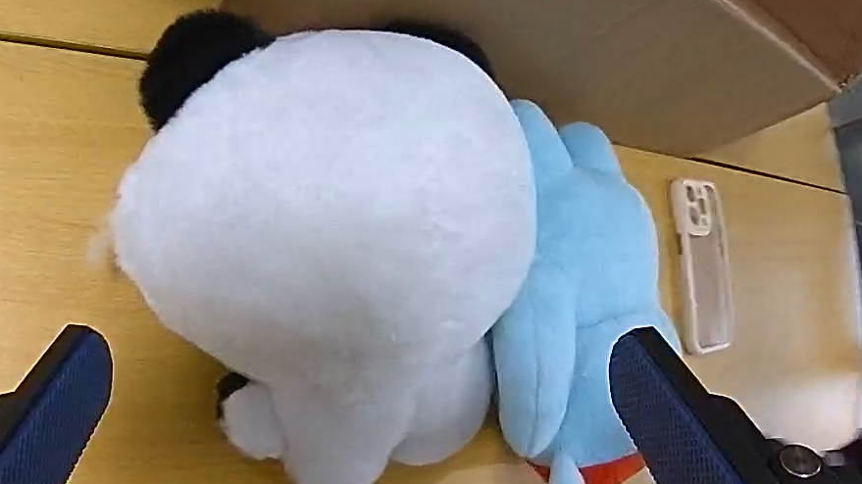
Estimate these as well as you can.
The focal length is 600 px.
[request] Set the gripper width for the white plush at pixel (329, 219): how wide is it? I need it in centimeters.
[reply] 13.8 centimeters.
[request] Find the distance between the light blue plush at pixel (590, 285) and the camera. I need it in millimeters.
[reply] 270 millimeters.
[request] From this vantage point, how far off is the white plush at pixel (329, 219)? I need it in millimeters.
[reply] 186 millimeters.
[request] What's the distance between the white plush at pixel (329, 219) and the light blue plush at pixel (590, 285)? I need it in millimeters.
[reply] 152 millimeters.
